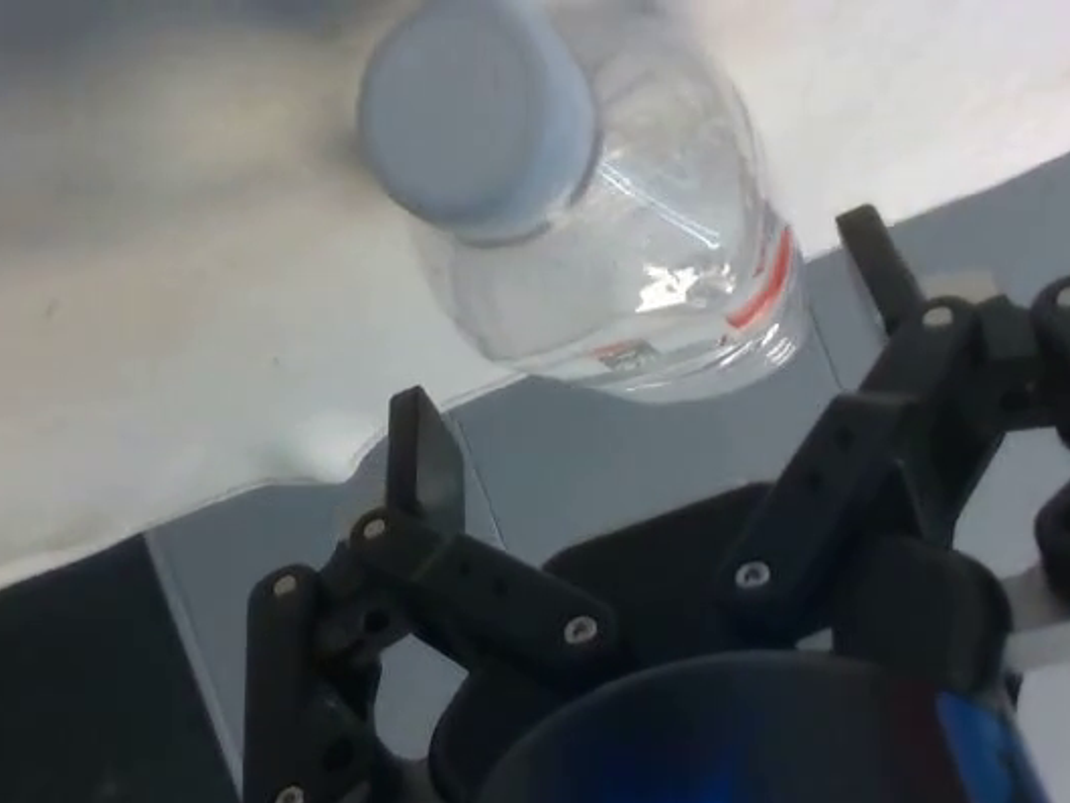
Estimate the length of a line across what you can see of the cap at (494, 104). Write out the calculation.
True span ~ 3.2 cm
Opposite edges: (386, 188), (567, 49)
Span in the image = sqrt((567 - 386)**2 + (188 - 49)**2) = 228 px
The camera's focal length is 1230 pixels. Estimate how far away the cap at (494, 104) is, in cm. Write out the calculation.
Depth = focal length * true span / span in the image = 1230 * 3.2 / 228 = 17.3 cm
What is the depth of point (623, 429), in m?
1.238
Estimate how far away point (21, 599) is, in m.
1.205
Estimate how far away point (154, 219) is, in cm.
23.9
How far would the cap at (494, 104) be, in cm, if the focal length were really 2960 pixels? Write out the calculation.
Depth = focal length * true span / span in the image = 2960 * 3.2 / 228 = 41.5 cm
